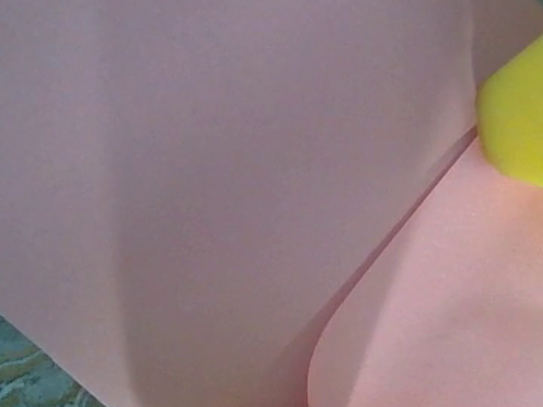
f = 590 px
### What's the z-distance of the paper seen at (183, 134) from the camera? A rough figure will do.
9 centimeters

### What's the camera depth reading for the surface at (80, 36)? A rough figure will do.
9 centimeters

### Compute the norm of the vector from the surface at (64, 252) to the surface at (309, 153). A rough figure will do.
4 centimeters

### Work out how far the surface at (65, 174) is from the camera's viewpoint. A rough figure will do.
9 centimeters

